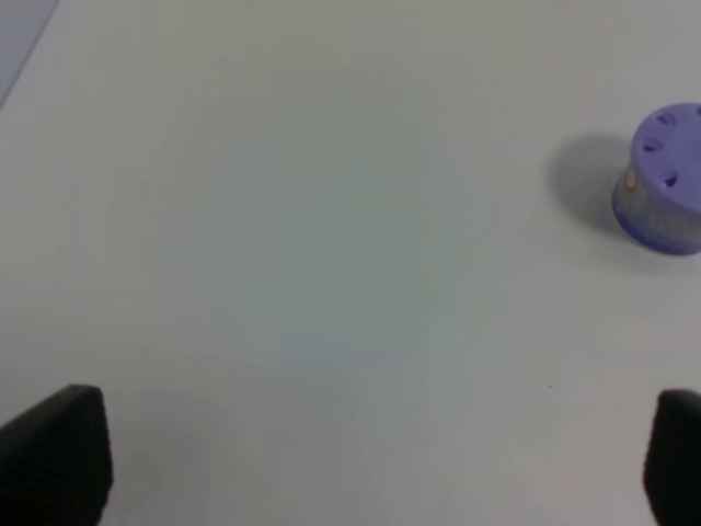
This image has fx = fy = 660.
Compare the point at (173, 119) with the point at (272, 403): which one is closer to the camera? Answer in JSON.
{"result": "point at (272, 403)"}
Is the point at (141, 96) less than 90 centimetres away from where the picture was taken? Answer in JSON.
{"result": true}
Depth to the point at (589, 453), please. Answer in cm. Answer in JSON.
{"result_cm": 33.0}
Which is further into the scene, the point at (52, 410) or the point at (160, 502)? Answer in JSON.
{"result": "point at (160, 502)"}
